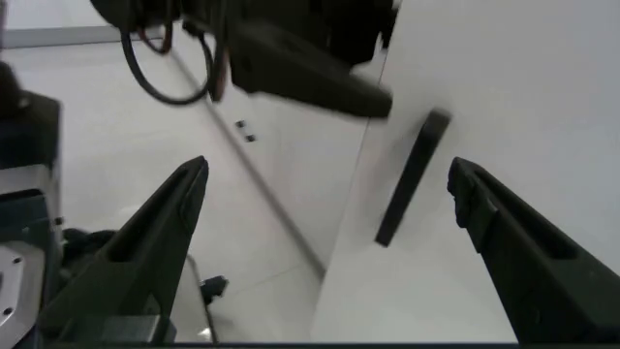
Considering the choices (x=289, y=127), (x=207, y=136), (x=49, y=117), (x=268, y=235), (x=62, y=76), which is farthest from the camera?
(x=62, y=76)

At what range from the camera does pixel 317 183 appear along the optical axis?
65.4 cm

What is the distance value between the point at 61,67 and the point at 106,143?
82.1 centimetres

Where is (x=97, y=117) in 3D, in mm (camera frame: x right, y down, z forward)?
(-885, -245, 1328)

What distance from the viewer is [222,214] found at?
977 millimetres

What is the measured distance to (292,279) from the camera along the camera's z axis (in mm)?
826

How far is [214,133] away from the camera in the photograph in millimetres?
1253

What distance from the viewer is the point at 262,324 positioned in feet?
2.442

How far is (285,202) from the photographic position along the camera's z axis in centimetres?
85.7

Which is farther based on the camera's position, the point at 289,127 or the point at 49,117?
the point at 289,127

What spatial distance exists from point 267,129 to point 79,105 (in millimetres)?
1093

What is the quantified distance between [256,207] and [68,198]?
23.89 inches

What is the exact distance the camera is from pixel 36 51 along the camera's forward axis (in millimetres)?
1760

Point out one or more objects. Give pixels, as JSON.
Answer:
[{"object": "handle", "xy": [412, 174]}]

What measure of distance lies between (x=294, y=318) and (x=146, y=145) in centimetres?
85.6

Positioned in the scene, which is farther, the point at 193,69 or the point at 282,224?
the point at 193,69

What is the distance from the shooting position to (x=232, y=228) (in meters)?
0.942

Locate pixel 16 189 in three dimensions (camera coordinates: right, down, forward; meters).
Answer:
(-0.374, 0.018, 0.404)
